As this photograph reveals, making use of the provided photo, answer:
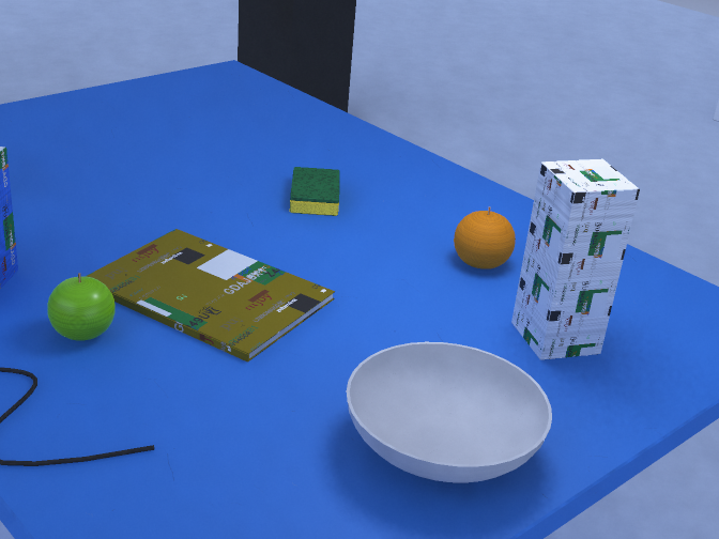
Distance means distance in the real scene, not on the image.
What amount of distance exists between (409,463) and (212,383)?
0.802ft

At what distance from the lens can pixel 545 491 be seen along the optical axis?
907mm

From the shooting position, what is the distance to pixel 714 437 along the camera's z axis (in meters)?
2.124

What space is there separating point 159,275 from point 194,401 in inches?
9.10

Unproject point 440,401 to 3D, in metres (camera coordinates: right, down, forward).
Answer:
(0.080, 0.130, 0.999)

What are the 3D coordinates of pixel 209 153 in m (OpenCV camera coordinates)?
(-0.225, -0.174, 1.505)

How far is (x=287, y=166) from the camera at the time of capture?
58.52 inches

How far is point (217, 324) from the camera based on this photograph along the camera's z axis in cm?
108.1

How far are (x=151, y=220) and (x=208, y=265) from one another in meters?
0.155

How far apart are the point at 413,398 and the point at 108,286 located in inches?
14.87

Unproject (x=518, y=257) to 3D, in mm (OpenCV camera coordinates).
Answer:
(202, -16, 1295)

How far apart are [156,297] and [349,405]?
1.034 ft

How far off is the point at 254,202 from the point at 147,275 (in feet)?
0.837

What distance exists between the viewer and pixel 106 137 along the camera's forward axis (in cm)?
152.7

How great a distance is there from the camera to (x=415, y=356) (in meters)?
1.007

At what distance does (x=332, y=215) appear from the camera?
1.354 m

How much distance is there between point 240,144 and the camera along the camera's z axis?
1.543 metres

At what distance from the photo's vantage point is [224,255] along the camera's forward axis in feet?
3.987
